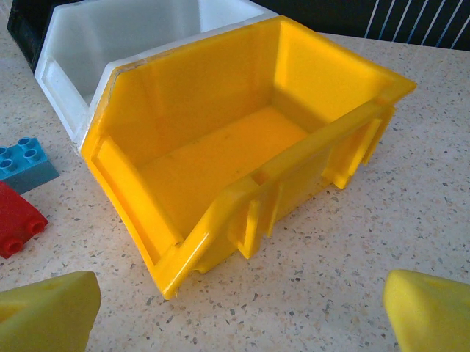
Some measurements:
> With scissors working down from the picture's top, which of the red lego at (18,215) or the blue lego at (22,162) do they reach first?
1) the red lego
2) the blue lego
2)
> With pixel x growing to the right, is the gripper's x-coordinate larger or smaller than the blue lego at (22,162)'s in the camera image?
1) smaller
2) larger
2)
